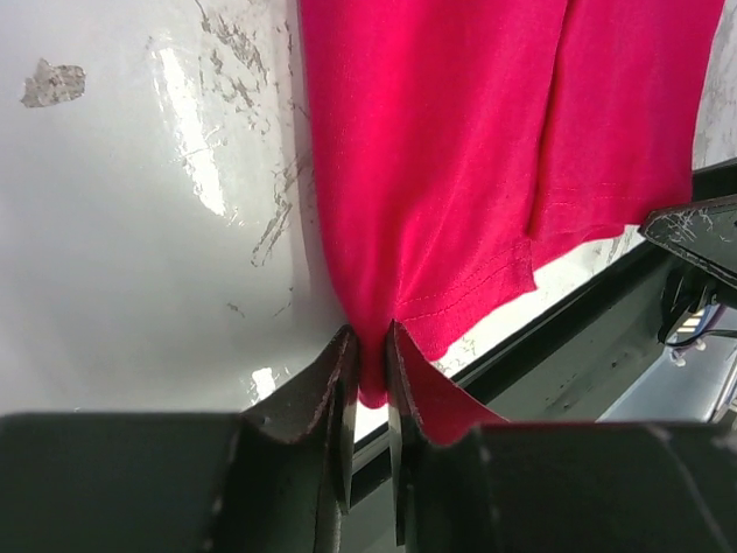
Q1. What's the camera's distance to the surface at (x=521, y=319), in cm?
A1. 22.4 cm.

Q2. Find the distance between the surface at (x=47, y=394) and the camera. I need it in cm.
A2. 10.0 cm.

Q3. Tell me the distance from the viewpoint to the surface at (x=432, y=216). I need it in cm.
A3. 14.7 cm.

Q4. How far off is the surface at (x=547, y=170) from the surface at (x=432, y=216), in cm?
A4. 6.7 cm.

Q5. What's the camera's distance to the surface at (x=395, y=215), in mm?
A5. 139 mm.

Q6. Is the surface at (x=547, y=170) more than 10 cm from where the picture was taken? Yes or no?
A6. Yes.

